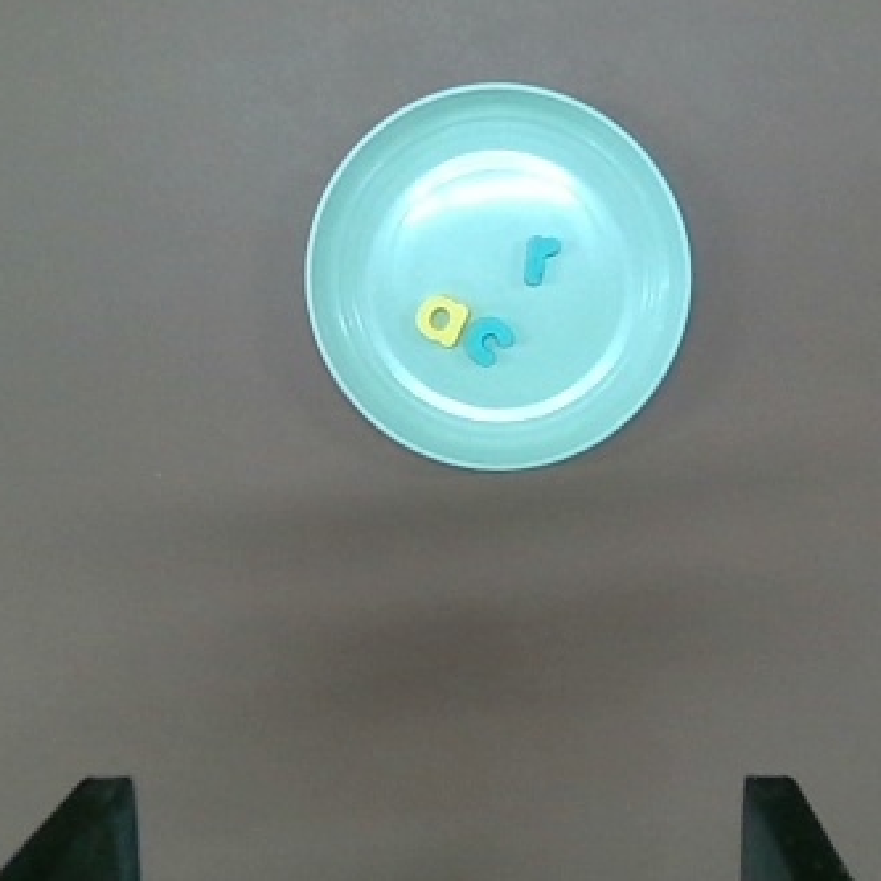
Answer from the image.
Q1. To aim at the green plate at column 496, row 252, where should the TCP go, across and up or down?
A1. Right: 0.3 cm, up: 11.2 cm.

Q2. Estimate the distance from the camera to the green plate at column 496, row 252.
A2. 54.3 cm.

